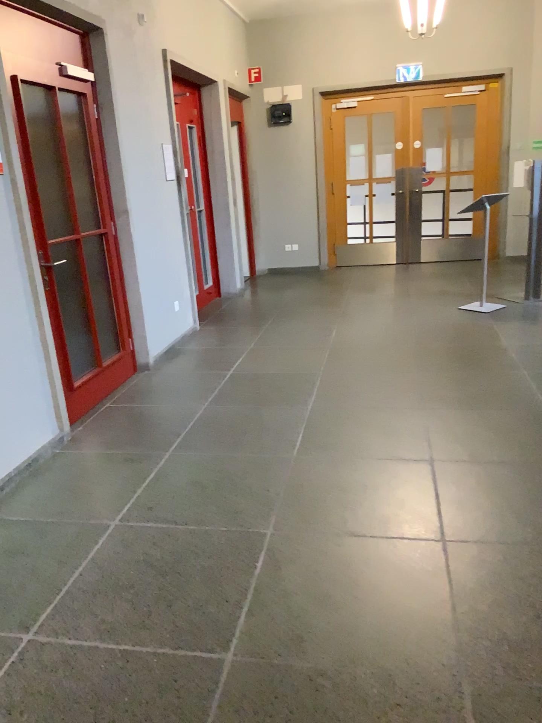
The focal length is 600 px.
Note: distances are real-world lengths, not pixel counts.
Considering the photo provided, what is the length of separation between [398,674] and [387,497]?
100cm

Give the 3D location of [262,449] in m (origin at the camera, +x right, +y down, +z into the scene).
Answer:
(-0.04, 0.51, 3.21)

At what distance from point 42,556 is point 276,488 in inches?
40.8

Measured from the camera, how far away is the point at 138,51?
15.0 ft

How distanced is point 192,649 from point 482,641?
0.89 meters

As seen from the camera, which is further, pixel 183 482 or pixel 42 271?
pixel 42 271

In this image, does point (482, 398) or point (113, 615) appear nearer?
point (113, 615)

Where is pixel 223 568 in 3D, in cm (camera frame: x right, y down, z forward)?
(-18, 81, 226)

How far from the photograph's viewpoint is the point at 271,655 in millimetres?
1827

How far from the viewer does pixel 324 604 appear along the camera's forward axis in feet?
6.65

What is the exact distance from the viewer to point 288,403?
3805 mm

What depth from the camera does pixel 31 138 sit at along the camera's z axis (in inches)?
125

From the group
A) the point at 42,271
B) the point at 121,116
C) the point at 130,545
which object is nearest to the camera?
the point at 130,545

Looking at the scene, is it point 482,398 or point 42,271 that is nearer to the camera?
point 42,271

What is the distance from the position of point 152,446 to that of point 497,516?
1819 mm

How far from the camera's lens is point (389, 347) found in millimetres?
4766

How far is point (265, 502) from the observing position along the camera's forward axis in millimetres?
2678

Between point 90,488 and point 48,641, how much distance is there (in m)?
1.01

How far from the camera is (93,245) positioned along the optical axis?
13.1ft

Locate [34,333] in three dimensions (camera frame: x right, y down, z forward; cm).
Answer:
(-125, -11, 318)

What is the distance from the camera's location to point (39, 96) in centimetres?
327

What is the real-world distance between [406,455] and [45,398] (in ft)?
6.39

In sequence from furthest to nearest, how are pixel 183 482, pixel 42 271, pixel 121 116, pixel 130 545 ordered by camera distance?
pixel 121 116 → pixel 42 271 → pixel 183 482 → pixel 130 545
